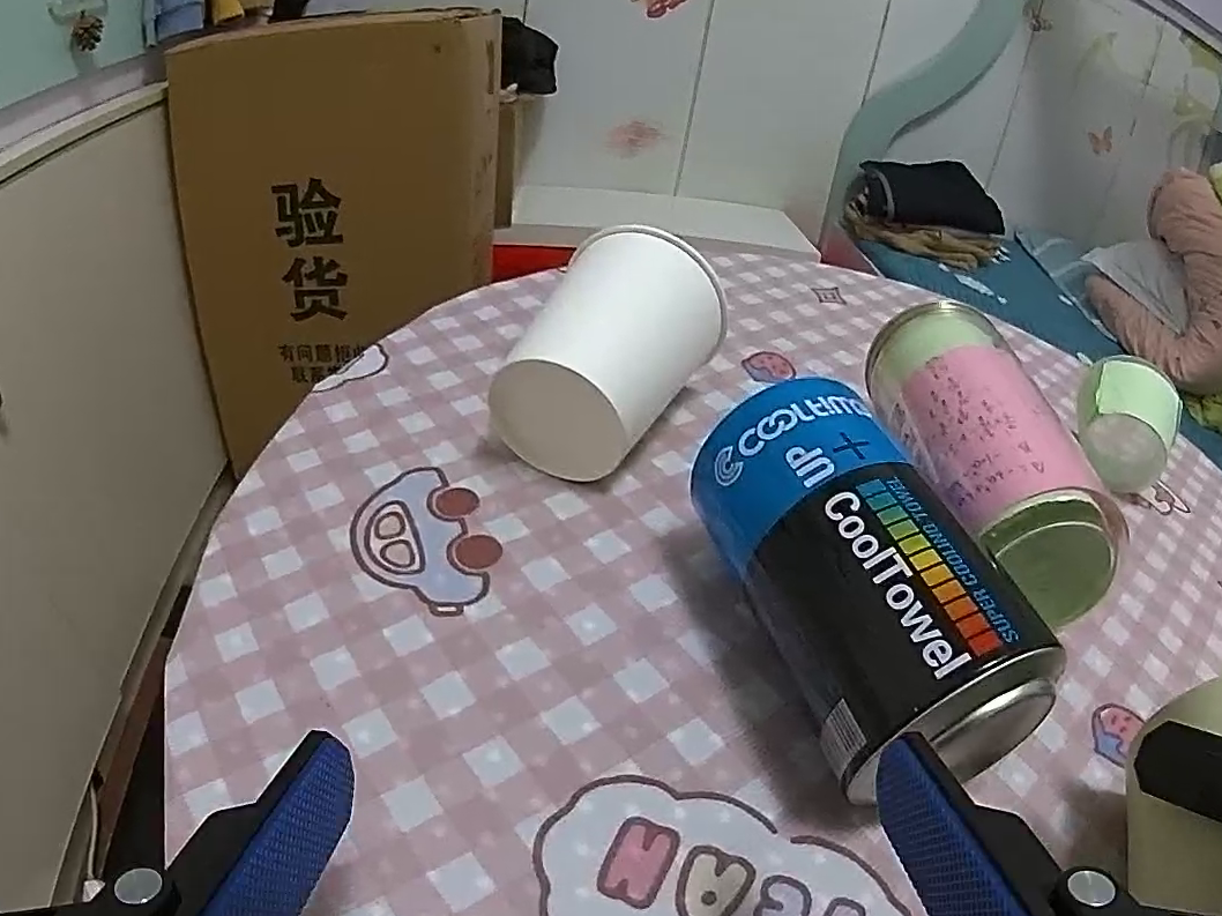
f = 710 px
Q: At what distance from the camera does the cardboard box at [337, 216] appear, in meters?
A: Roughly 0.851 meters
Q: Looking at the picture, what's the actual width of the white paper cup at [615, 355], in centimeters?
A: Roughly 5.7 centimeters
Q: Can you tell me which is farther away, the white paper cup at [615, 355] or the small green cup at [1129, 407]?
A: The small green cup
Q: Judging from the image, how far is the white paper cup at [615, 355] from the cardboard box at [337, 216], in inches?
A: Roughly 32.4 inches
